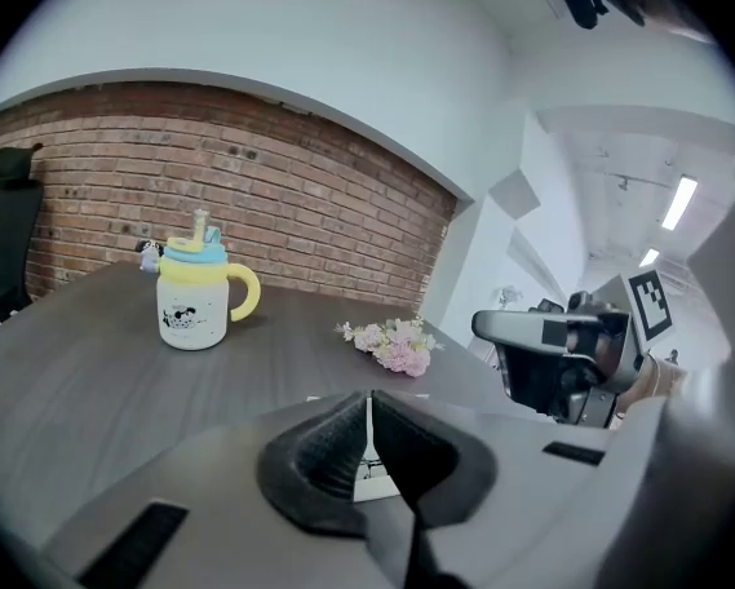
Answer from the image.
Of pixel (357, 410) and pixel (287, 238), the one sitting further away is pixel (287, 238).
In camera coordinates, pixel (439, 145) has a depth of 0.74 m.
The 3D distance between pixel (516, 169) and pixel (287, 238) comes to 1.12 m.
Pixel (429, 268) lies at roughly 1.12 m from the camera.
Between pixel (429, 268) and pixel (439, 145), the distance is 0.65 m.
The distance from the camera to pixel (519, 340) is 0.12 m.
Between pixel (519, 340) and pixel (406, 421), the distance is 0.11 m.
